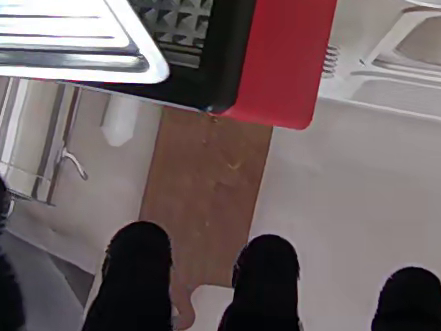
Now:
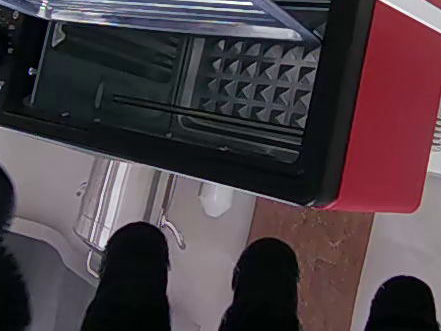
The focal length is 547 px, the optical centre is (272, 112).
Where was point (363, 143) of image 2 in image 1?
[260, 54]
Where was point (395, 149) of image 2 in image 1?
[289, 64]
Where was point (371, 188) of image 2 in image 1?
[266, 102]
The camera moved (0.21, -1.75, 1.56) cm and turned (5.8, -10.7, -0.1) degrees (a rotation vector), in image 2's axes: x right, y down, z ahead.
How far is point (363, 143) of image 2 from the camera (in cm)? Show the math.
In image 1: (260, 54)
Lens distortion: small
Without the rotation = (260, 54) rotated by (-5.8, 10.7, 0.1) degrees = (363, 109)
Disparity in y = 109 - 143 = -34 px
Pixels from centre = 109 - 112 = -3 px
Depth = (focal length * move down - pixels from centre * move ahead) / disparity = (547 * (-1.75) - (-3) * 1.56) / (-34) = (-957.25 - (-4.68)) / (-34) = -952.57 / (-34) = 28.0 cm
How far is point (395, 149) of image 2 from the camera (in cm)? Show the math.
In image 1: (289, 64)
Lens distortion: small
Without the rotation = (289, 64) rotated by (-5.8, 10.7, 0.1) degrees = (393, 119)
Disparity in y = 119 - 149 = -30 px
Pixels from centre = 119 - 112 = 7 px
Depth = (focal length * move down - pixels from centre * move ahead) / disparity = (547 * (-1.75) - 7 * 1.56) / (-30) = (-957.25 - 10.92) / (-30) = -968.17 / (-30) = 32.3 cm
